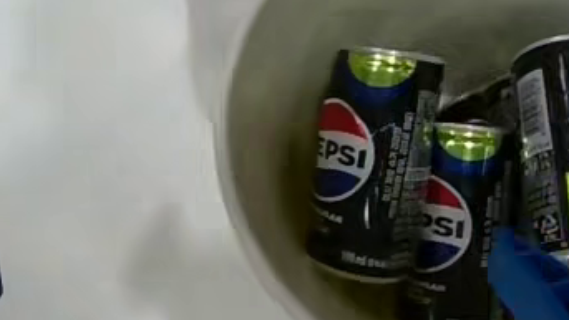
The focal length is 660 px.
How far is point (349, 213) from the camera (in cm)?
29.6
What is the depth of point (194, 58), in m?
0.53
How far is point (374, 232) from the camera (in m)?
0.29
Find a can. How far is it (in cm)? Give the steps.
Location: (374, 130)
Opposite edges: (356, 277), (387, 48)
Size in pixels = √((387 - 356)² + (277 - 48)²) = 231 px
Physical size ≈ 10.5 cm
Depth = focal length × physical size / size in pixels = 660 × 10.5 / 231 = 30.0 cm
